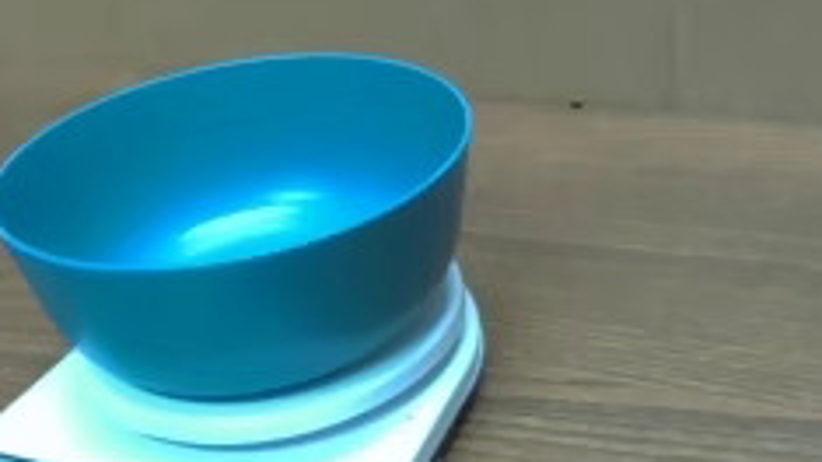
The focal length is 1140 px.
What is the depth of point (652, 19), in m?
0.64
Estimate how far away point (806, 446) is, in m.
0.39
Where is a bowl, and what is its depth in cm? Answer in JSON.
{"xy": [222, 211], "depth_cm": 47.0}
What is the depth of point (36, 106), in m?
0.75
